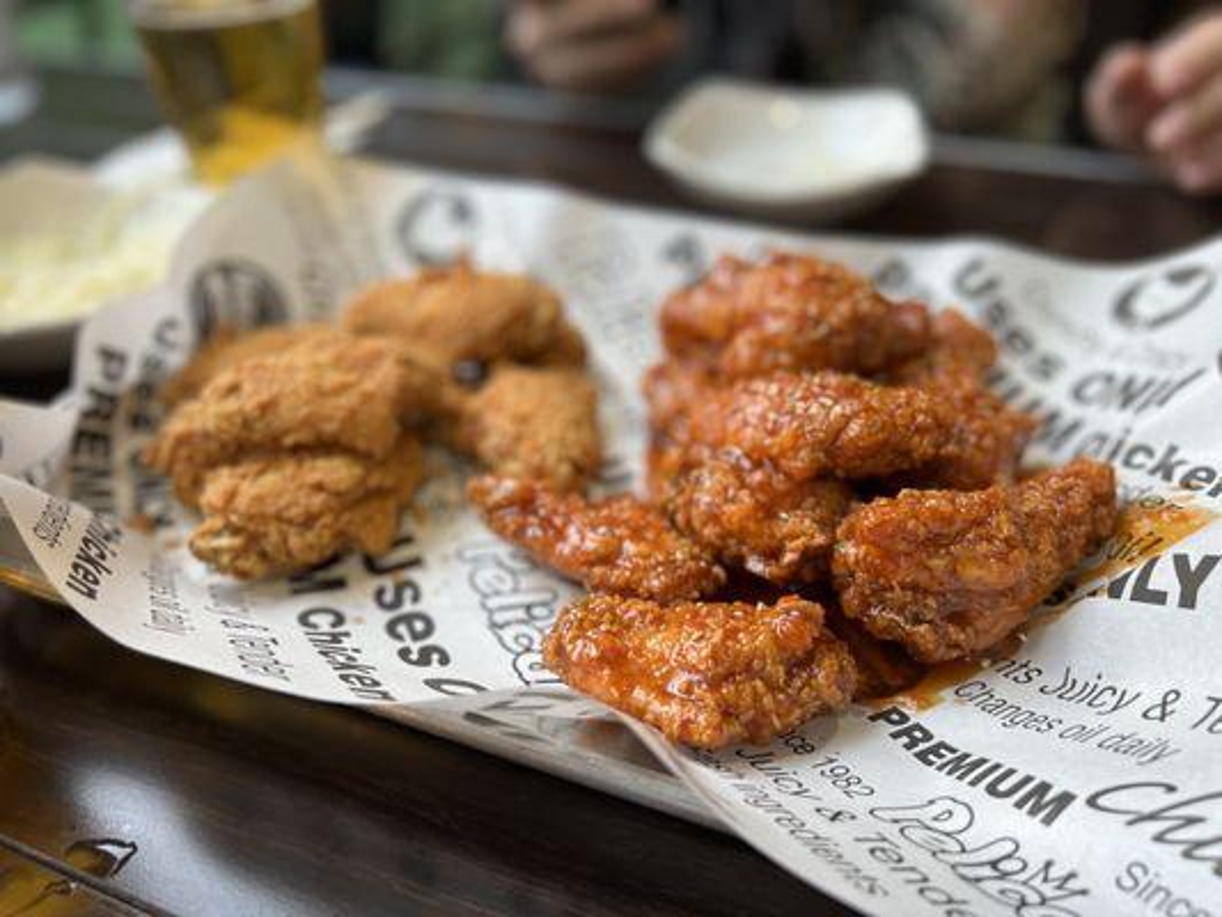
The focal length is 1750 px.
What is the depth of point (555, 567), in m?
0.522
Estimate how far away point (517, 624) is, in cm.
51.3
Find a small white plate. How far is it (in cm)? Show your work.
Position in the image: (789, 147)
Edge pixels: (645, 143), (927, 152)
Apparent span = sqrt((927 - 645)^2 + (152 - 143)^2) = 282 px
Real span ≈ 12.1 cm
Distance from the camera = focal length * real span / apparent span = 1750 * 12.1 / 282 = 75.1 cm
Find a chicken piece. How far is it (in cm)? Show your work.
Position in the image: (705, 665)
Edge pixels: (544, 649), (854, 679)
Apparent span = sqrt((854 - 544)^2 + (679 - 649)^2) = 311 px
Real span ≈ 8.3 cm
Distance from the camera = focal length * real span / apparent span = 1750 * 8.3 / 311 = 46.7 cm
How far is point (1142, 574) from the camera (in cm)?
48.6
